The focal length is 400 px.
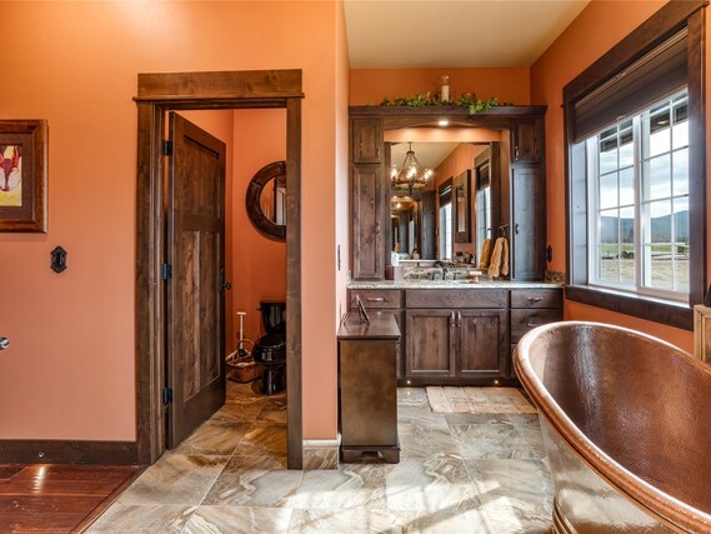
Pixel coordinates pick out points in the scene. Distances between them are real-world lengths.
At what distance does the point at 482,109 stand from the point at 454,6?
906mm

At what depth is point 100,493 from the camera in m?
2.01

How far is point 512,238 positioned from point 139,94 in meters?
3.10

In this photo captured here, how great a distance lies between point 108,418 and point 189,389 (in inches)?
18.7

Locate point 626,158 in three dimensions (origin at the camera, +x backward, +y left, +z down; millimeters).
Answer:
(-2765, -1911, -766)

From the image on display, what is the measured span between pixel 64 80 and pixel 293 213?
1495 millimetres

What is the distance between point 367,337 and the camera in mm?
2234

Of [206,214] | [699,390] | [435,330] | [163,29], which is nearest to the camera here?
[699,390]

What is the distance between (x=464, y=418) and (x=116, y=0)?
341 centimetres

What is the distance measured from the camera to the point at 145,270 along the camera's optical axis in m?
2.26

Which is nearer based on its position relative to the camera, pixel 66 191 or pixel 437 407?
pixel 66 191

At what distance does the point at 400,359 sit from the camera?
3.51m

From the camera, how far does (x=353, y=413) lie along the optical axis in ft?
7.40

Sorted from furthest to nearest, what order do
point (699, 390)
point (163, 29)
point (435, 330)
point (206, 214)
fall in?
point (435, 330) → point (206, 214) → point (163, 29) → point (699, 390)

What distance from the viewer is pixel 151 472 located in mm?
2189

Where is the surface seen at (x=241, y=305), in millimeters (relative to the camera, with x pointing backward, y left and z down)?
(-4143, 1185, 404)

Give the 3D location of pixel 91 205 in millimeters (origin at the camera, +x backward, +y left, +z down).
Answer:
(-2265, 1497, -348)

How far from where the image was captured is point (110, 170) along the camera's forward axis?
7.43 feet

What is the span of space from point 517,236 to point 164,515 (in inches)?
130

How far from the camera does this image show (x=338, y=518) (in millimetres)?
1787

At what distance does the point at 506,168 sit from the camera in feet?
12.3

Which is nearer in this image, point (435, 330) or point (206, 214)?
point (206, 214)
